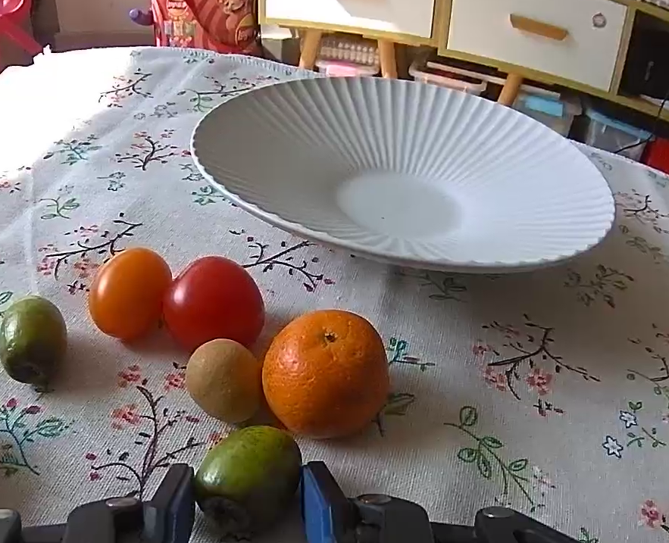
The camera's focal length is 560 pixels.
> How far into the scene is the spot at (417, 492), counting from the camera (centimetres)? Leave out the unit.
16.7
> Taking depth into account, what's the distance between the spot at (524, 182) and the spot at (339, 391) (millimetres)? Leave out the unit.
190
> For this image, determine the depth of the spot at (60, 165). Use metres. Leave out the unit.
0.318
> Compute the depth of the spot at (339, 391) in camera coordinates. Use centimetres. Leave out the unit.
16.8
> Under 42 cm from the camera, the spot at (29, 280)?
Yes.
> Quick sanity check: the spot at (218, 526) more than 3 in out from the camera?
Yes.
